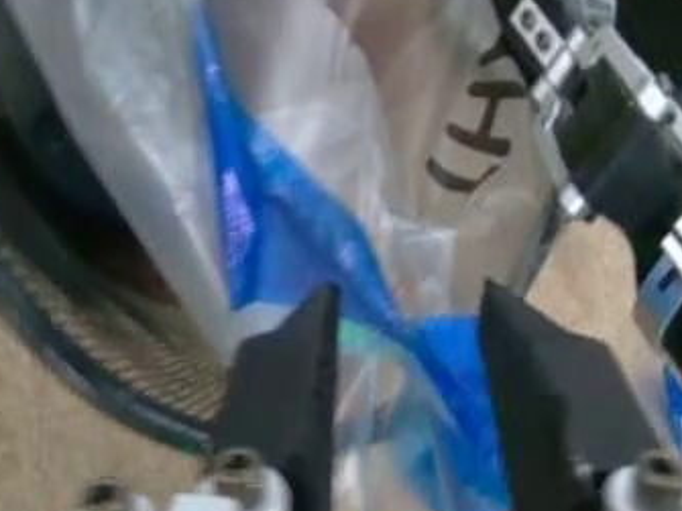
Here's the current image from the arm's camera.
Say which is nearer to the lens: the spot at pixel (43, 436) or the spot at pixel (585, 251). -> spot at pixel (43, 436)
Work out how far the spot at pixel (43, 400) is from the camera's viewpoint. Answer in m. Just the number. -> 0.450
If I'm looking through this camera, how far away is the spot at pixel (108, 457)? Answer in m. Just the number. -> 0.454
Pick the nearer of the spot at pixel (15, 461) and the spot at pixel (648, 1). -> spot at pixel (15, 461)
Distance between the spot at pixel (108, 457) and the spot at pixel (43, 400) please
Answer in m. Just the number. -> 0.052
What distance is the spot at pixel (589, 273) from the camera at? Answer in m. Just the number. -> 0.742
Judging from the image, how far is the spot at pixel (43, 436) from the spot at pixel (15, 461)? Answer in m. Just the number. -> 0.021
